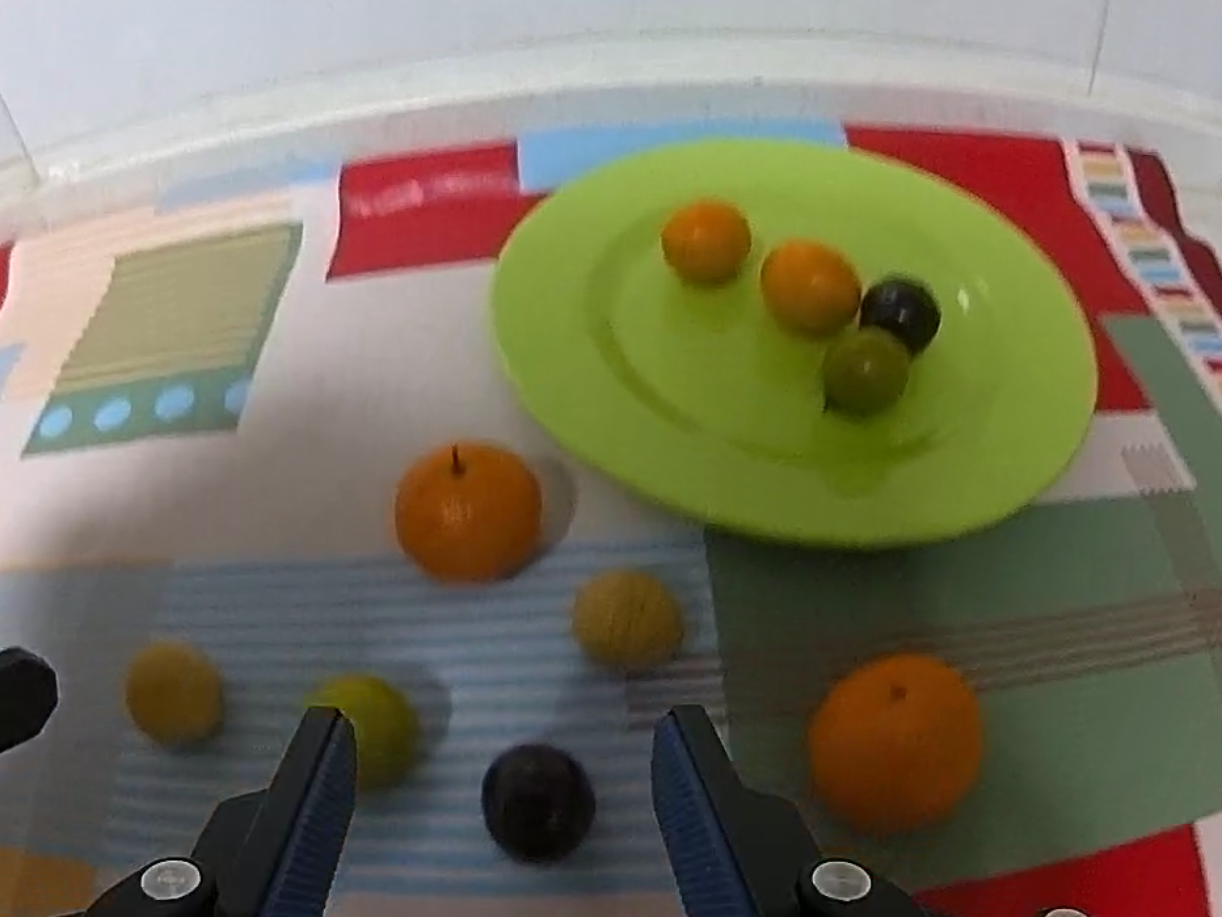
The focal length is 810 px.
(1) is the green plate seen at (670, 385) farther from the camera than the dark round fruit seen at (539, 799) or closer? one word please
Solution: farther
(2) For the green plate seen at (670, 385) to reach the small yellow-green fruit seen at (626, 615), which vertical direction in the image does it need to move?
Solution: down
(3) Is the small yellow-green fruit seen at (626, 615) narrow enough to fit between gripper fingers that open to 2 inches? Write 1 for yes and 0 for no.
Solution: 1
